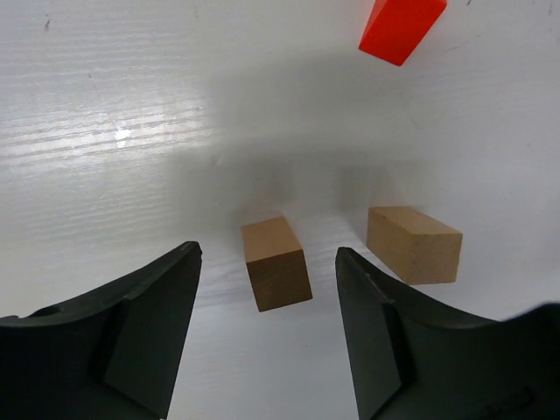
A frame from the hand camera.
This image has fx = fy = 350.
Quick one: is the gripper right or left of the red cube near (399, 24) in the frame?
Left
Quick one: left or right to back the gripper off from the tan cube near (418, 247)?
Left
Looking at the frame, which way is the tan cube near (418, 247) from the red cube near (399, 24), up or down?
Down
